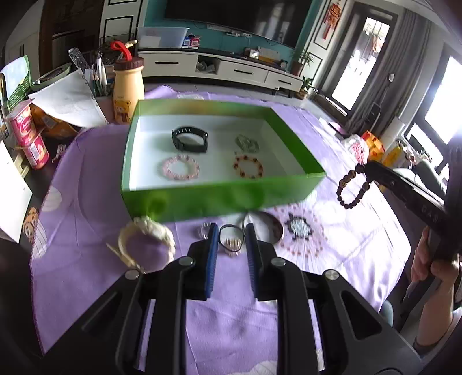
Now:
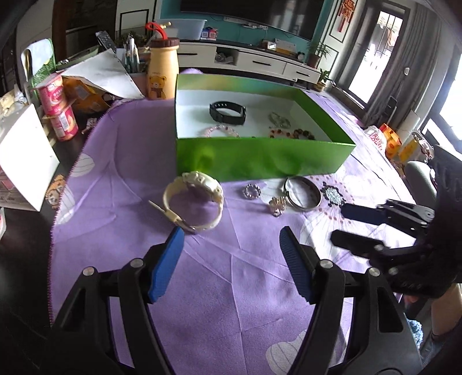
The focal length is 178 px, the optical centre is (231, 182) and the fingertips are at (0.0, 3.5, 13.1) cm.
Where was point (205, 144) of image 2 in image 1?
[155, 191]
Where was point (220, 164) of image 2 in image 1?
[174, 205]
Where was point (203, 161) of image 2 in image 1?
[155, 205]
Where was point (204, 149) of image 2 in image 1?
[156, 194]
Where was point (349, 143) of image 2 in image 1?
[318, 173]
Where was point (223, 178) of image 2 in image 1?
[179, 218]
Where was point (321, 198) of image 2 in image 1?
[283, 232]
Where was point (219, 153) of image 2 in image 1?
[172, 196]
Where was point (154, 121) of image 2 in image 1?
[117, 150]
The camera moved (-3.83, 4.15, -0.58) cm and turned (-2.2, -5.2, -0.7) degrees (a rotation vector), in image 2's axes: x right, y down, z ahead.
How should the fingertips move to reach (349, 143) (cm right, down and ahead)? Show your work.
Match in image 1: (318, 173)
Lens distortion: too large to triangulate
Depth ≈ 25.0 cm
Right of the camera ≈ 20.3 cm
Down from the camera ≈ -6.7 cm
From the fingertips = (right, down, depth) - fingertips = (20.3, -6.7, 25.0) - (0.0, 3.5, 13.1) = (20.3, -10.2, 11.9) cm
Would closing now pinch that exact spot? no
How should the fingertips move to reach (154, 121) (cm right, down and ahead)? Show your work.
Match in image 1: (117, 150)
Lens distortion: too large to triangulate
Depth ≈ 28.2 cm
Right of the camera ≈ -13.7 cm
Down from the camera ≈ -10.9 cm
From the fingertips = (right, down, depth) - fingertips = (-13.7, -10.9, 28.2) - (0.0, 3.5, 13.1) = (-13.7, -14.4, 15.1) cm
Would closing now pinch that exact spot? no
